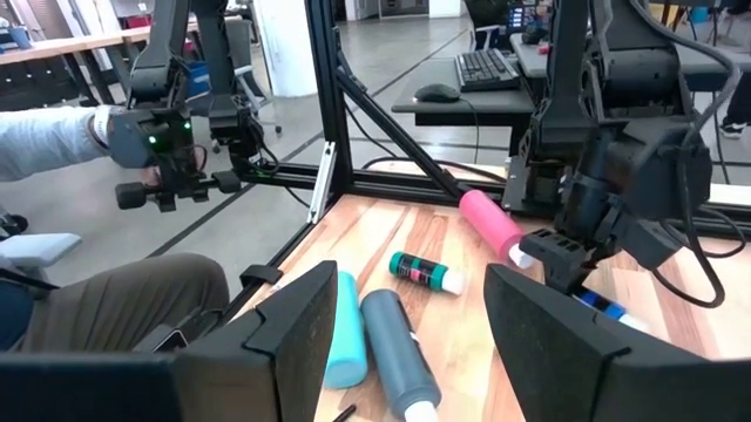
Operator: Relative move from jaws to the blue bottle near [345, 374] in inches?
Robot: Left by 1.6 inches, then down by 9.0 inches, then forward by 8.0 inches.
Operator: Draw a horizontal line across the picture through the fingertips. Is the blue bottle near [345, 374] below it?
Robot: Yes.
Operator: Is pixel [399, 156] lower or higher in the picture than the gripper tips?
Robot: Higher.
